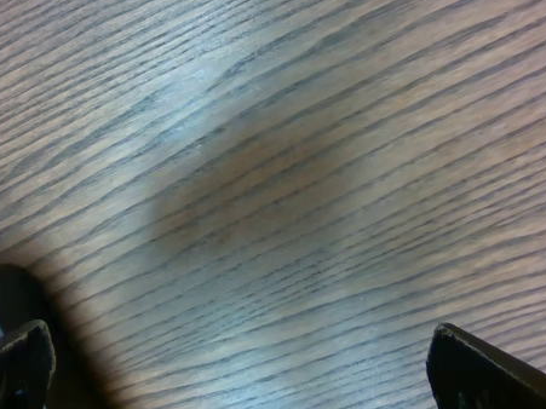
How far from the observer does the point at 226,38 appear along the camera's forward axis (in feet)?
0.54

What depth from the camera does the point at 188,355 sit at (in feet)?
0.64

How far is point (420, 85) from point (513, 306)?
11.7cm

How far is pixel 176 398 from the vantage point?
0.658ft

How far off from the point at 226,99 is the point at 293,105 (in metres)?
0.03

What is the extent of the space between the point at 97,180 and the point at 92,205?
0.039ft

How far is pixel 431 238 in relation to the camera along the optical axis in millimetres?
190

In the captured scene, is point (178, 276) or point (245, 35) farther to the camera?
point (178, 276)

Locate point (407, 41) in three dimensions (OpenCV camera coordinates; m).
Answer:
(0.056, -0.069, 0.170)

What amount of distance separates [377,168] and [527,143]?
0.220 ft

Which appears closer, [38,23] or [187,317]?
[38,23]

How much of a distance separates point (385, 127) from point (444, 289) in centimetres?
8.4

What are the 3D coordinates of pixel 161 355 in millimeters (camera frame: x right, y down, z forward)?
(-56, 76, 195)

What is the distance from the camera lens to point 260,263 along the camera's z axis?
18.7cm

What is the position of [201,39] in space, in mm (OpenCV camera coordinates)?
(-30, -70, 163)

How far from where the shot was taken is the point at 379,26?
0.17 meters

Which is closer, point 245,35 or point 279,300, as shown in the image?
point 245,35

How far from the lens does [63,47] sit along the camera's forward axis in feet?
0.52

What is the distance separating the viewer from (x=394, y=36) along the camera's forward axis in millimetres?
169

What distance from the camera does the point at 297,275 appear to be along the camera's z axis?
0.19 meters

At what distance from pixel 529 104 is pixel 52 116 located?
210 mm
